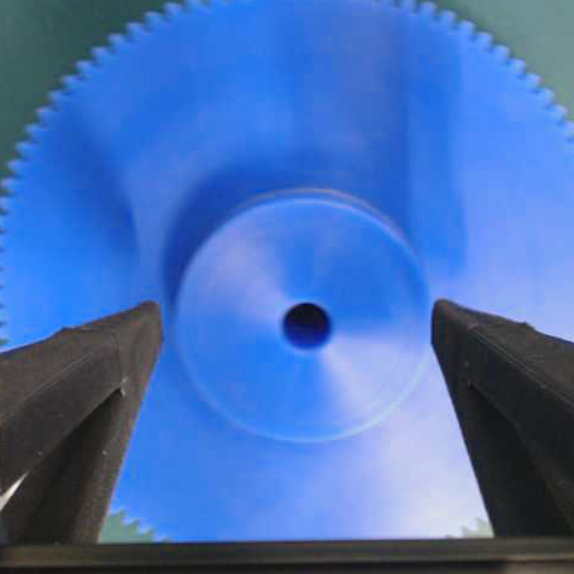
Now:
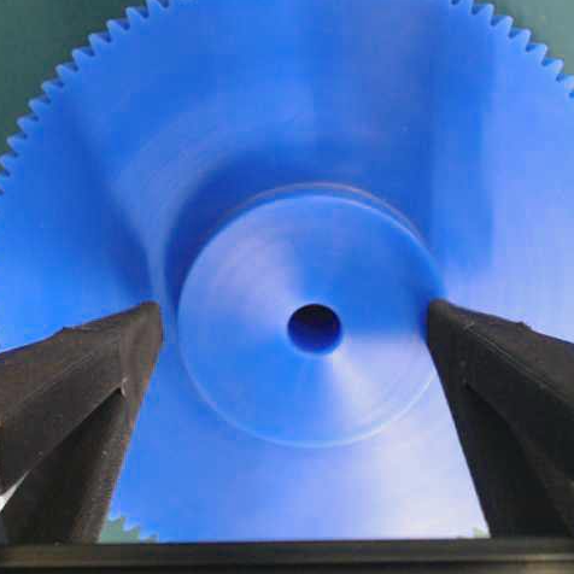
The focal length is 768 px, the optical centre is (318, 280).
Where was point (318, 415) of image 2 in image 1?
[312, 410]
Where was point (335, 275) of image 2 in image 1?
[326, 275]
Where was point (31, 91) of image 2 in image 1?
[40, 100]
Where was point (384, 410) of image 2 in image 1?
[375, 405]
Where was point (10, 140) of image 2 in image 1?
[19, 146]
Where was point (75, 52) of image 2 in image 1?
[79, 64]
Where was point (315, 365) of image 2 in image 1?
[308, 362]
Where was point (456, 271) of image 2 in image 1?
[444, 271]
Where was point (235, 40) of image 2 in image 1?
[227, 53]
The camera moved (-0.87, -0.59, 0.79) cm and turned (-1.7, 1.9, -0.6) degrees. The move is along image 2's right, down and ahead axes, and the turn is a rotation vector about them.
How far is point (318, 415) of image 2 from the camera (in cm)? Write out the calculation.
Match in image 1: (312, 410)
Lens distortion: small
Without the rotation = (312, 410) rotated by (1.7, -1.9, 0.6) degrees = (285, 387)
Disparity in x = 285 - 318 = -33 px
Pixels from centre = 285 - 318 = -33 px
Depth = (focal length × move right - pixels from centre × move ahead) / disparity = (768 × (-0.87) - (-33) × 0.79) / (-33) = (-668.16 - (-26.07)) / (-33) = -642.09 / (-33) = 19.5 cm
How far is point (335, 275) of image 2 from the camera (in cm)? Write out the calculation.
Match in image 1: (326, 275)
Lens distortion: small
Without the rotation = (326, 275) rotated by (1.7, -1.9, 0.6) degrees = (301, 252)
Disparity in x = 301 - 335 = -34 px
Pixels from centre = 301 - 318 = -17 px
Depth = (focal length × move right - pixels from centre × move ahead) / disparity = (768 × (-0.87) - (-17) × 0.79) / (-34) = (-668.16 - (-13.43)) / (-34) = -654.73 / (-34) = 19.3 cm
